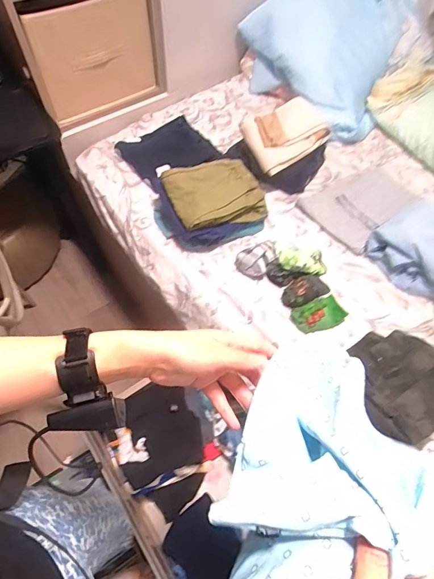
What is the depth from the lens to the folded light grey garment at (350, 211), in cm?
107.0
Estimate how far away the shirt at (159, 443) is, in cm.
97.8
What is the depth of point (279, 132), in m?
1.01
